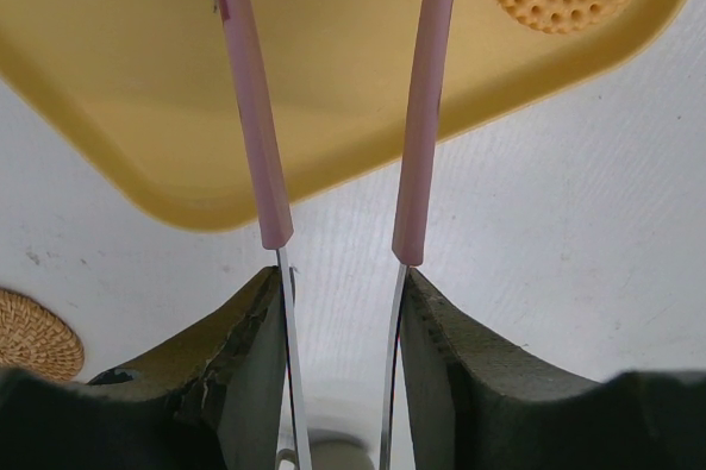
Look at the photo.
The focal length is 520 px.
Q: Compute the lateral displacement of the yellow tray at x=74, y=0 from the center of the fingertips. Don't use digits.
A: Left: nine centimetres.
